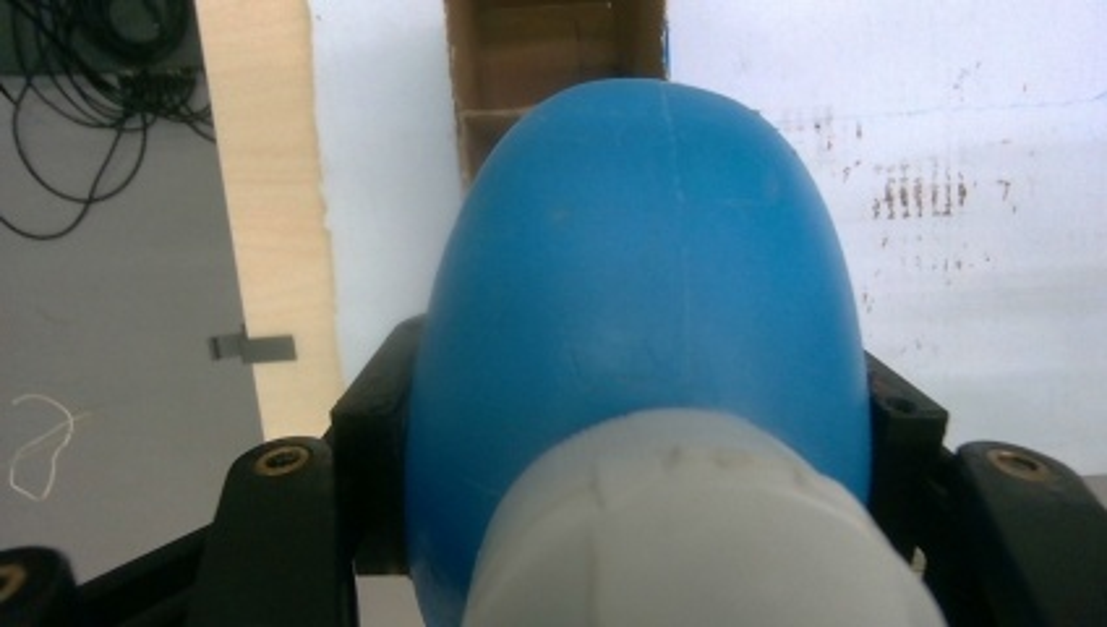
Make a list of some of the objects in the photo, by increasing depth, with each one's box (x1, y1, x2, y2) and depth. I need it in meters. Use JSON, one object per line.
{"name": "cardboard box", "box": [446, 0, 666, 185], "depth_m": 0.399}
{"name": "black cable", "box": [0, 0, 214, 240], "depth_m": 0.905}

